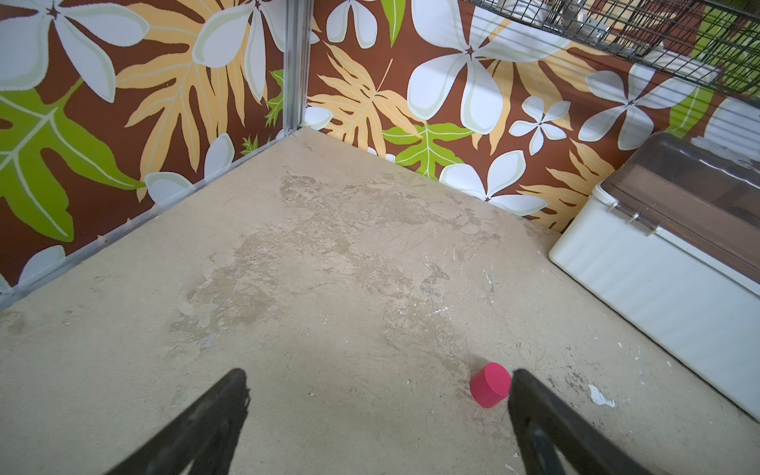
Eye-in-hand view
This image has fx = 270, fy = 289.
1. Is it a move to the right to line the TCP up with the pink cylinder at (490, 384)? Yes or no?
yes
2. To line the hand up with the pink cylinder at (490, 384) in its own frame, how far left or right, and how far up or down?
0.108 m right, then 0.144 m down
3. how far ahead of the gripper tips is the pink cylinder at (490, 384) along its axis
0.103 m
